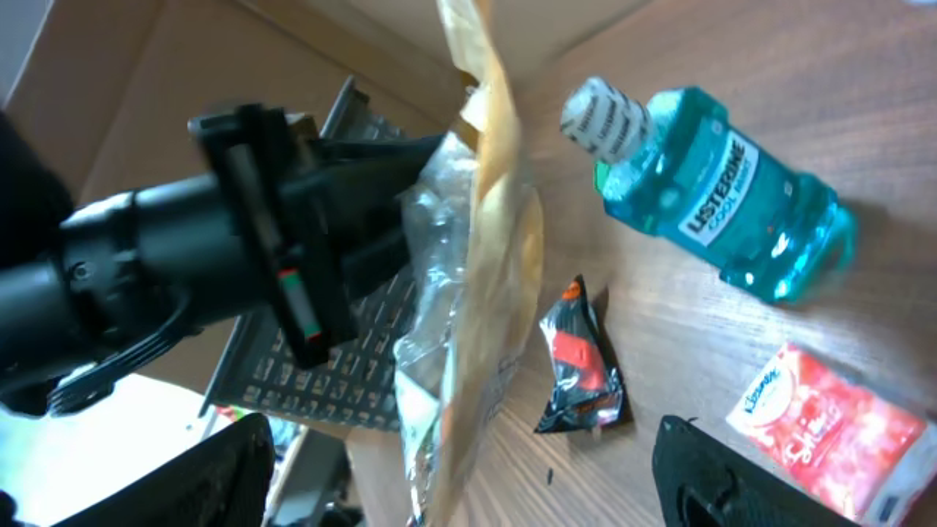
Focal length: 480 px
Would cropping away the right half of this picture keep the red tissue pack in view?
no

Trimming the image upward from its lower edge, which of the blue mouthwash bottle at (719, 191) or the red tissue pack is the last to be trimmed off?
the blue mouthwash bottle

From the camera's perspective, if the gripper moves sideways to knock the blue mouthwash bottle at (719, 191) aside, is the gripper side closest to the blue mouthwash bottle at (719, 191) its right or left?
right

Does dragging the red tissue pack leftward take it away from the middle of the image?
no

